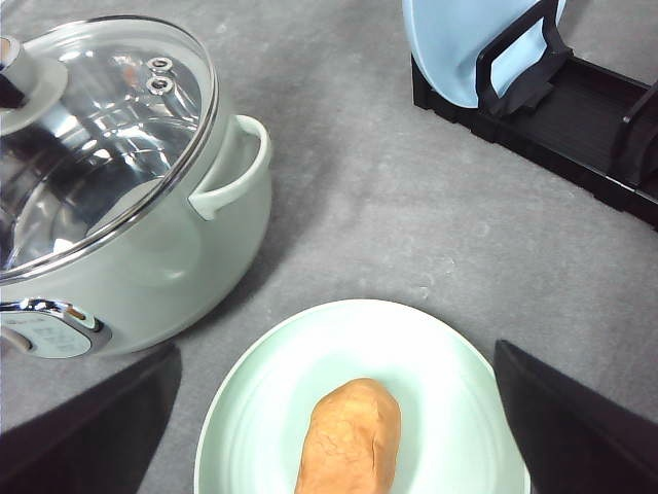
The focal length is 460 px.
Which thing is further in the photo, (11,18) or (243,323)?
(11,18)

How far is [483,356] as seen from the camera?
0.323 m

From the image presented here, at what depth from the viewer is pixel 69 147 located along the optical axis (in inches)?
16.63

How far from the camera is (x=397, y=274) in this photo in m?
0.367

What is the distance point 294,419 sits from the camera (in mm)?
318

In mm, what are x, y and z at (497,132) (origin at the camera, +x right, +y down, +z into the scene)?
(139, -99, 408)

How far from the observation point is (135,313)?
30.4 centimetres

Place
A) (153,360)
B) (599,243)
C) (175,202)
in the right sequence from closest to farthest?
(153,360) → (175,202) → (599,243)

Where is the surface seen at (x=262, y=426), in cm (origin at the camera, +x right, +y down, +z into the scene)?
(-5.1, 12.3, 31.8)

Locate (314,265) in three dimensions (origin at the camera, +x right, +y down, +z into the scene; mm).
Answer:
(-20, 16, 385)

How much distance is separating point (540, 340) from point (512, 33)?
0.803ft

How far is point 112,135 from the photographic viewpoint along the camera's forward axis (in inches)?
16.72

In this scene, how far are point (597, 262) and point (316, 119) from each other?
28.8cm

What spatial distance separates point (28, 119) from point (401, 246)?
268mm

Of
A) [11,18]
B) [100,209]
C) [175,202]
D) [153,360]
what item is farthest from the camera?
[11,18]

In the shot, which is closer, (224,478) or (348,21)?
(224,478)

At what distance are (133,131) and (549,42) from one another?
38.6cm

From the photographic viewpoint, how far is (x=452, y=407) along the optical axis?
0.995ft

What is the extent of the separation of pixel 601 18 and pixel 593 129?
16.8cm

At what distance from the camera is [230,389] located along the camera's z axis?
31.8 cm

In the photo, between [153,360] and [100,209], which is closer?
[153,360]

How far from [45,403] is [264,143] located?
268 millimetres

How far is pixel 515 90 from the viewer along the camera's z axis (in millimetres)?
417
